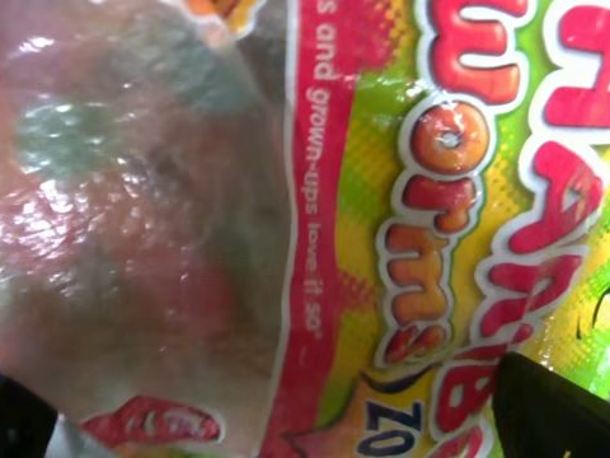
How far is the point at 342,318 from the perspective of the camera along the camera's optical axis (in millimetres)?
72

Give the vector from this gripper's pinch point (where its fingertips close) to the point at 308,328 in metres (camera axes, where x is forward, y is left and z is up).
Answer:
(-0.024, -0.009, 0.017)

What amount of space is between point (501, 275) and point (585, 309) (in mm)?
34

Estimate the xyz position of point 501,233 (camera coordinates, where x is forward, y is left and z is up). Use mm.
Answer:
(72, -33, -1)

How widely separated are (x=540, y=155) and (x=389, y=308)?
35 mm

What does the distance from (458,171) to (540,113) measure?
0.052 feet

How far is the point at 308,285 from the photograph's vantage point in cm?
6.9

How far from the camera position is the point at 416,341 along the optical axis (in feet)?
0.248

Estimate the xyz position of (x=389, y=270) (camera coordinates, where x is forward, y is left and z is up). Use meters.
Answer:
(0.070, -0.014, -0.007)

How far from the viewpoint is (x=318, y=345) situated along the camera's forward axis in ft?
0.238

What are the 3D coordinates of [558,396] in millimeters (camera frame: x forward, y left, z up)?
(74, -43, -29)

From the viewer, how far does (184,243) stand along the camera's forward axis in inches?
2.63

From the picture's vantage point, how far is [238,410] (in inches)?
2.61

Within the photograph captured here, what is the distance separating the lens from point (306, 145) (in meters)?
0.063

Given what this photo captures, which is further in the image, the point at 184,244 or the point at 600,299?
the point at 600,299

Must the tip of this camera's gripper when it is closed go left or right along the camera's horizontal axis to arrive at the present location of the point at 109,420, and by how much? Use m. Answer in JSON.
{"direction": "left", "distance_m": 0.027}

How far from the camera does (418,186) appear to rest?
2.61 inches

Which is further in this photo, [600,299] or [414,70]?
[600,299]

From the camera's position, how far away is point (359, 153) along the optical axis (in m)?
0.065

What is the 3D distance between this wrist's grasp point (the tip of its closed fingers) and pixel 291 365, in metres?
0.025

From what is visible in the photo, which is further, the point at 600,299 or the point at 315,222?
the point at 600,299

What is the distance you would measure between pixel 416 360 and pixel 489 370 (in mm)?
19

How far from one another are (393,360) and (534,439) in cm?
3.2

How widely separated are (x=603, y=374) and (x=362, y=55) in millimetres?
91
